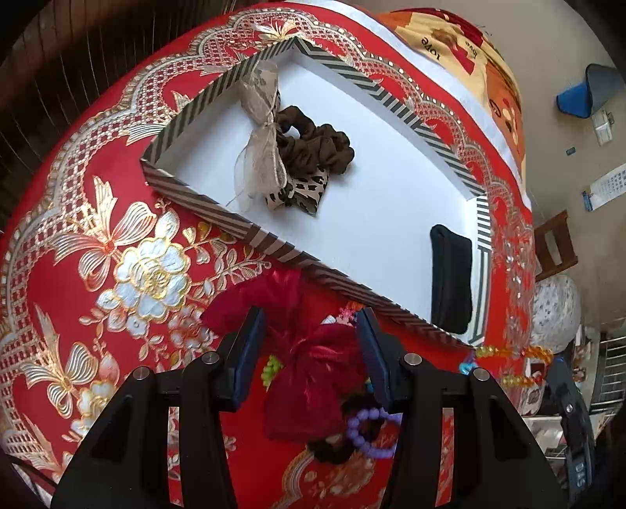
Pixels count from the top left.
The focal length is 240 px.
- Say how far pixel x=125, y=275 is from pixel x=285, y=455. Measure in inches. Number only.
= 6.5
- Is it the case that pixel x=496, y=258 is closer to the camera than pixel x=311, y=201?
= Nope
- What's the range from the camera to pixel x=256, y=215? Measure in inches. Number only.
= 6.3
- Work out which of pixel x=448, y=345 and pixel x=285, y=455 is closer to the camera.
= pixel x=285, y=455
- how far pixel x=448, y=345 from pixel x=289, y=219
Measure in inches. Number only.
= 7.5
